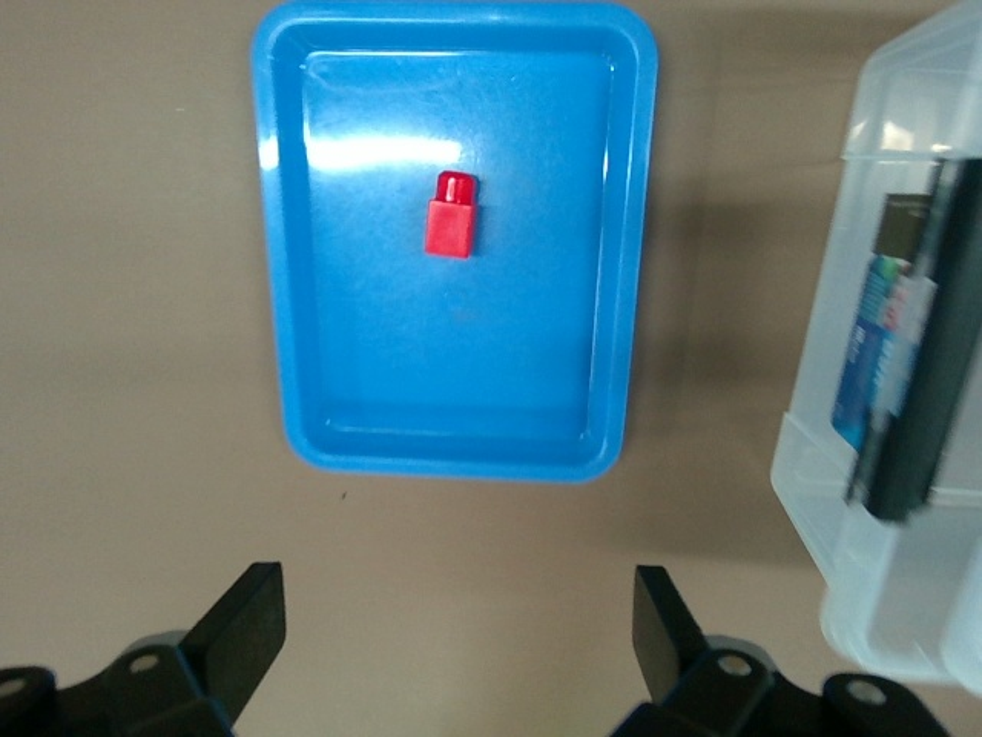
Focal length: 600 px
(1) Suppose the image were accidentally flipped left-to-right. On which side of centre would the black latch bar then be, left or right?
Solution: left
(2) As the wrist camera sees it, which direction, left or right, takes the gripper away from contact with the black latch bar?
Solution: left
